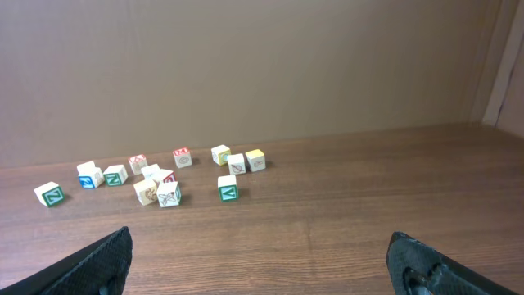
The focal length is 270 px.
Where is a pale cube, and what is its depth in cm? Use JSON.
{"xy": [168, 192], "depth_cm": 43.2}
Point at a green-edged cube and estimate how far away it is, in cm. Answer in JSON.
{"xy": [228, 188], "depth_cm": 43.6}
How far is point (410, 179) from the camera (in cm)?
44.7
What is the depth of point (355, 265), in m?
0.303
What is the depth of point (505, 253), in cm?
29.9
